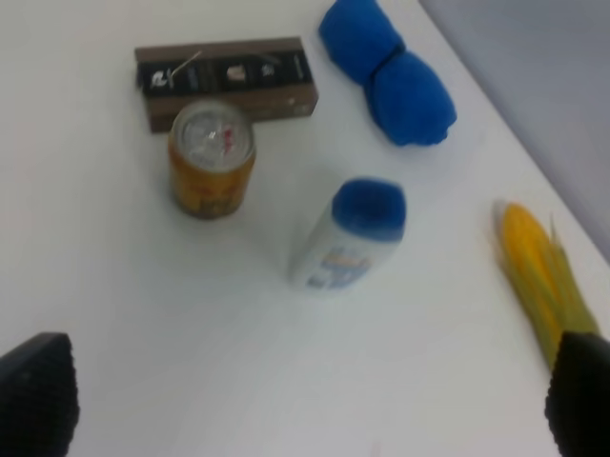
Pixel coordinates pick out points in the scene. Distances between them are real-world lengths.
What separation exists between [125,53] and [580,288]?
479mm

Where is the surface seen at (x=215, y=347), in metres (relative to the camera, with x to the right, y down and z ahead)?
(-0.069, 0.090, 0.452)

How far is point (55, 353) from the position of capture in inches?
4.27

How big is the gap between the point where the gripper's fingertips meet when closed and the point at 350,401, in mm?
357

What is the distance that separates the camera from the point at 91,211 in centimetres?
47.2

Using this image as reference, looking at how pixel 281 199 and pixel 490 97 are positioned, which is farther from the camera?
pixel 490 97

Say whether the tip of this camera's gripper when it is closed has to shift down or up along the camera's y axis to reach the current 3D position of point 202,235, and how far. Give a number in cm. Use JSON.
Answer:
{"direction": "up", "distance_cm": 2.8}

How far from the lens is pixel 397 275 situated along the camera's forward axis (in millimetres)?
510

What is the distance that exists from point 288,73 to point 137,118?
0.141 m

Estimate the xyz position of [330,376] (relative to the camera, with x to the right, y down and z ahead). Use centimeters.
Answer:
(2.2, 11.6, 46.4)

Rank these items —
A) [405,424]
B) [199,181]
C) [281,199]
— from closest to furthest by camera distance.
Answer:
[199,181] < [405,424] < [281,199]

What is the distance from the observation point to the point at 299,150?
539 millimetres

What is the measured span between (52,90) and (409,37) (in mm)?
364

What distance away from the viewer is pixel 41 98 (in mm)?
500

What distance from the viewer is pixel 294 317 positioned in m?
0.475

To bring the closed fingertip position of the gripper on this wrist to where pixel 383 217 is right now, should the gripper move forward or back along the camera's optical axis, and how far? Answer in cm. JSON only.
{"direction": "forward", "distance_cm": 23.4}

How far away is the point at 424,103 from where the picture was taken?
1.727 feet

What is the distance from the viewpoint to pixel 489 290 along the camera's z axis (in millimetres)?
524

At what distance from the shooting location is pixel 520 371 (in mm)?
501

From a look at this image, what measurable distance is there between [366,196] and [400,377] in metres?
0.192

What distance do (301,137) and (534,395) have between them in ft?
1.010

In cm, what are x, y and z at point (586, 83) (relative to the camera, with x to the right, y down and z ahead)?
(24.8, -13.1, 50.7)

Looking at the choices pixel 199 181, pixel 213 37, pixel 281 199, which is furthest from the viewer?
pixel 213 37

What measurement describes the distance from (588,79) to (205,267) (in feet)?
1.206

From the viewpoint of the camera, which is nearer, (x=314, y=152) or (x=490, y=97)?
(x=314, y=152)

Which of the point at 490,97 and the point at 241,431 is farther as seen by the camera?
the point at 490,97

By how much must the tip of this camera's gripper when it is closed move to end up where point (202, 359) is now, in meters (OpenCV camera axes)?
(-0.083, 0.068, 0.327)
